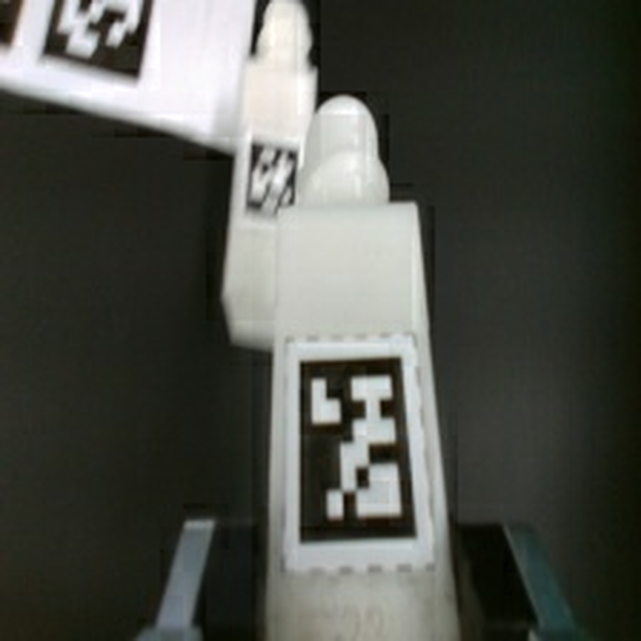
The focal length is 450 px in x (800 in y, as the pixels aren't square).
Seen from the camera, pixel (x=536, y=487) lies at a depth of 0.196 meters.
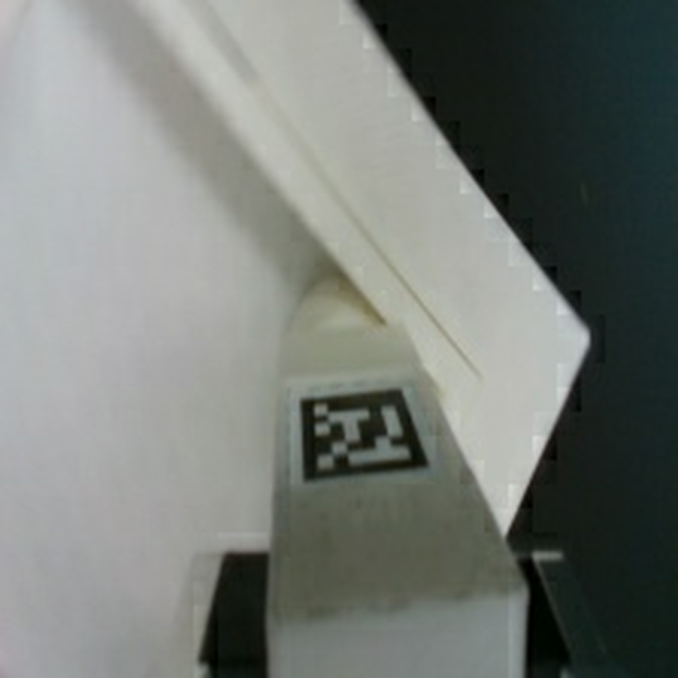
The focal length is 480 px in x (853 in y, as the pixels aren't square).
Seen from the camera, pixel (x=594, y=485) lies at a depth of 0.158 meters.
